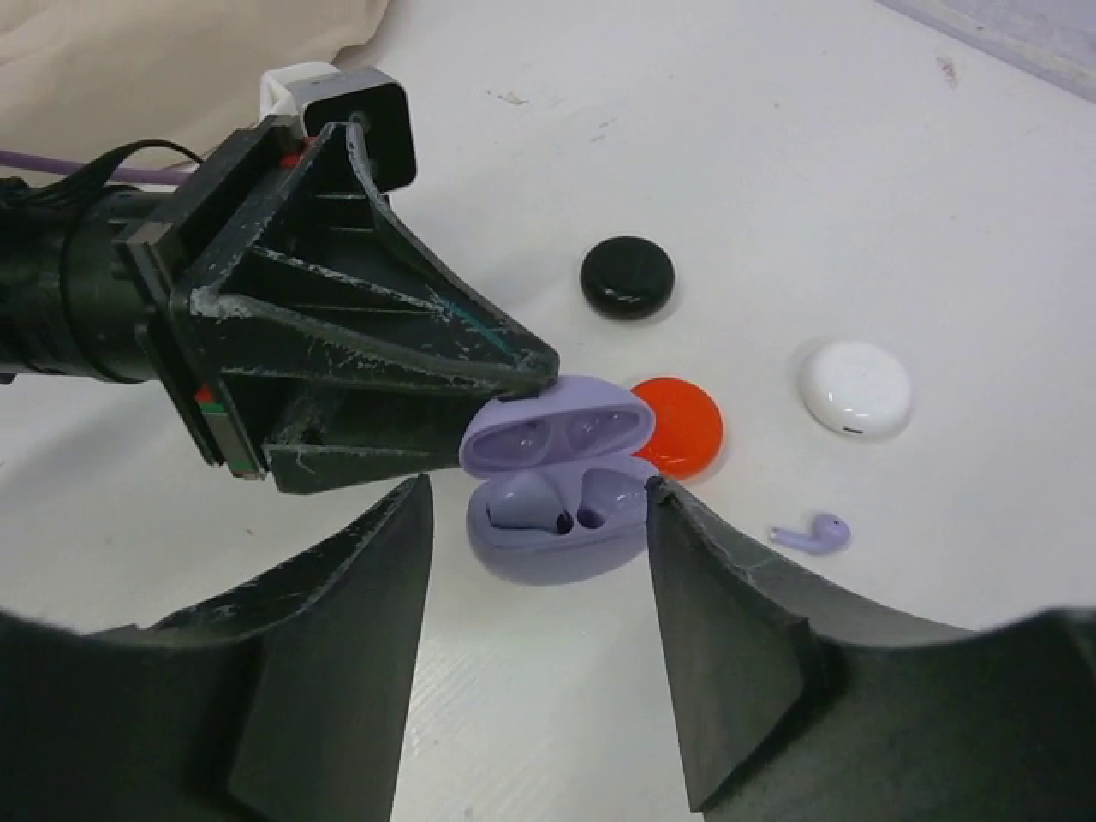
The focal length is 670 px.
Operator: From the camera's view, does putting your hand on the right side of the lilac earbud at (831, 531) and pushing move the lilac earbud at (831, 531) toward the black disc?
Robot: yes
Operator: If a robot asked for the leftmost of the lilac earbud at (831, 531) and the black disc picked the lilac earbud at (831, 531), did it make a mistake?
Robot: yes
